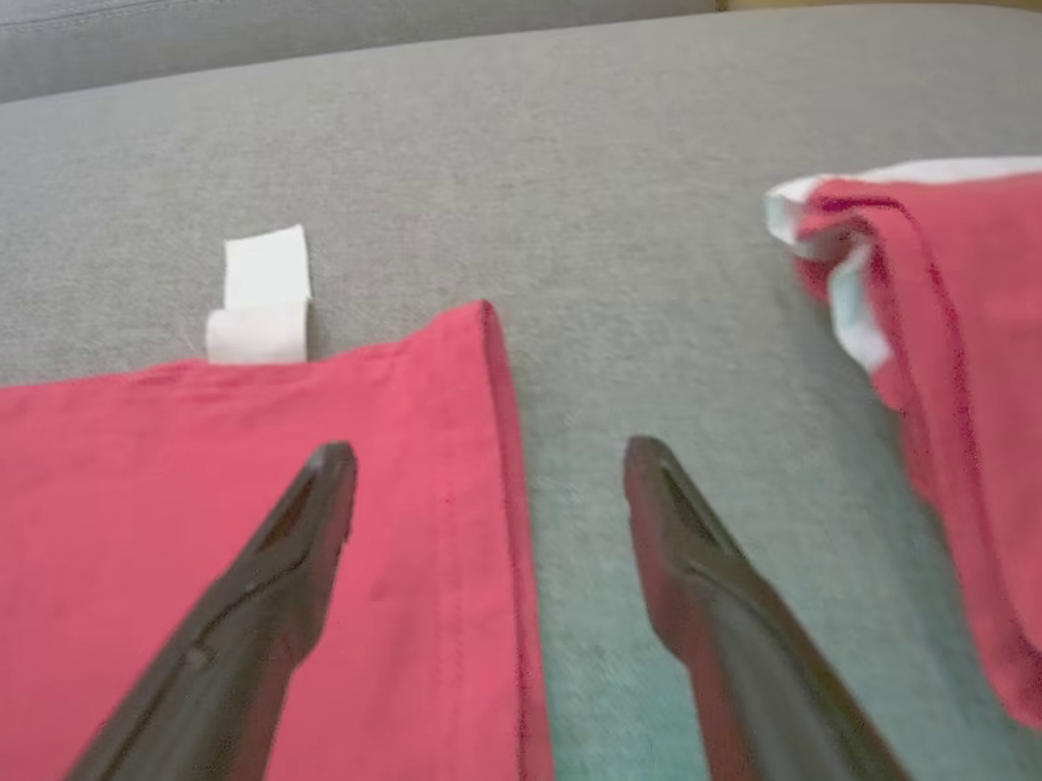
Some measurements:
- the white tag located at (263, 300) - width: 2.6 cm
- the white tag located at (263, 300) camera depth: 19.7 cm
